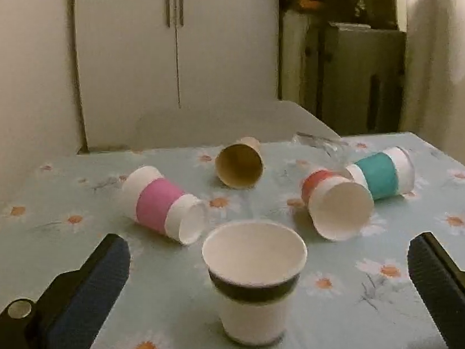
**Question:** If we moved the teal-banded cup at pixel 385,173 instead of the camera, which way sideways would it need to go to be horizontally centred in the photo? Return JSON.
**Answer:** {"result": "left"}

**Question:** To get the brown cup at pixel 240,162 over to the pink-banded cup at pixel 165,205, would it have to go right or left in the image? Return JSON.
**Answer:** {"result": "left"}

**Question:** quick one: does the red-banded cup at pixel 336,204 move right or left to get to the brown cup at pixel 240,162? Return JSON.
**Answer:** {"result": "left"}

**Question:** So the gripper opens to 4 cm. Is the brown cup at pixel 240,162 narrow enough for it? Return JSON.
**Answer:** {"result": false}

